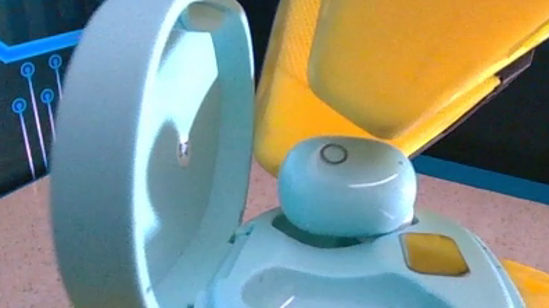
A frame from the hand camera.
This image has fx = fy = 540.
Comparing the pale blue earbud with the lid, the nearer to the camera is the lid.
From the image, the width of the pale blue earbud is estimated at 2.0 cm.
Measured point to point, the lid located at (126, 129) and the pale blue earbud located at (345, 187) are 3.5 cm apart.
